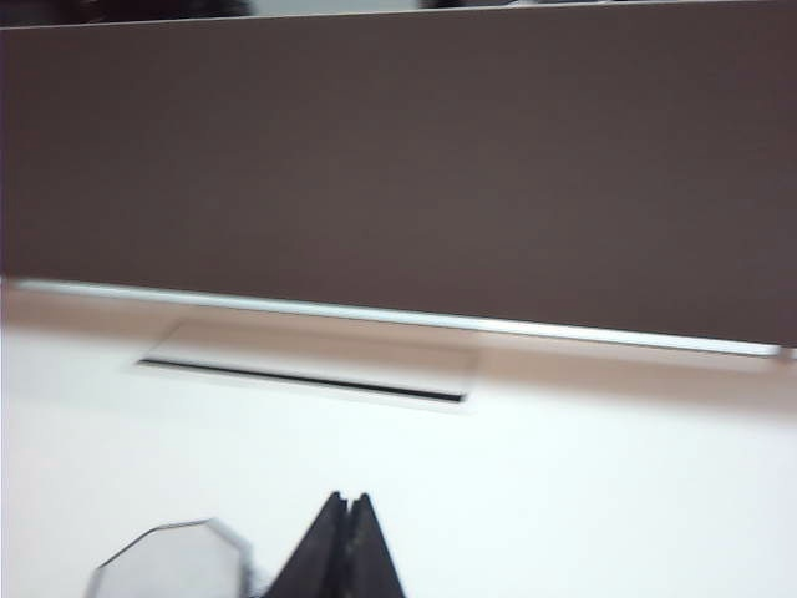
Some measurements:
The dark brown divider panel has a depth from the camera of 52.1 cm.
